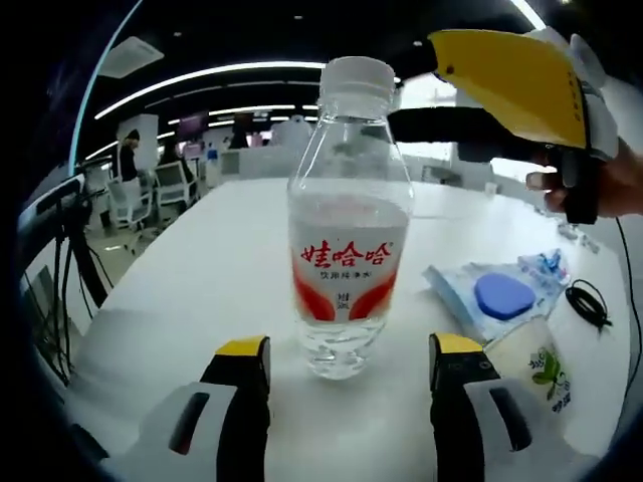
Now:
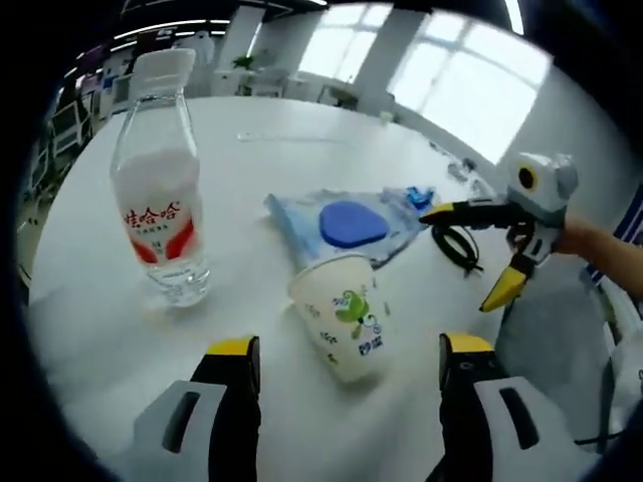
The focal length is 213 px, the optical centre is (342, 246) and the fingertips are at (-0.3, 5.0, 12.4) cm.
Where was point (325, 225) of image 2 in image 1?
[482, 297]
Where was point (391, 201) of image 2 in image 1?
[530, 269]
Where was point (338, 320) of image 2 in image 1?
[535, 383]
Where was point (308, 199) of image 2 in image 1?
[463, 272]
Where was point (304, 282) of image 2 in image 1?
[495, 353]
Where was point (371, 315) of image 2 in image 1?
[562, 373]
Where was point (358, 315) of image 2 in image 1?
[552, 375]
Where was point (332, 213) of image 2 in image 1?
[486, 285]
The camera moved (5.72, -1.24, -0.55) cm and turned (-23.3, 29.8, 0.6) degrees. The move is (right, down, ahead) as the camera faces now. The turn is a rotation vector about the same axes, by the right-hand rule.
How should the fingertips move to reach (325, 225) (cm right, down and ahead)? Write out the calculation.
In image 1: (482, 297)
Lens distortion: too large to triangulate
Estimated depth ~ 25.1 cm
Right of the camera = (x - centre x) * depth / focal length = (325 - 342) * 25.1 / 213 = -2.0 cm
Down from the camera = (y - centre y) * depth / focal length = (225 - 246) * 25.1 / 213 = -2.5 cm
Offset = (right, down, depth) - fingertips = (-2.0, -2.5, 25.1) - (-0.3, 5.0, 12.4) = (-1.7, -7.5, 12.7) cm
Between the fingers? no
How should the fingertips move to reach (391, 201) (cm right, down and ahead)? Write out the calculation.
In image 1: (530, 269)
Lens distortion: too large to triangulate
Estimated depth ~ 34.4 cm
Right of the camera ~ 8.2 cm
Down from the camera ~ -7.6 cm
Offset = (right, down, depth) - fingertips = (8.2, -7.6, 34.4) - (-0.3, 5.0, 12.4) = (8.5, -12.6, 22.0) cm
Between the fingers? no
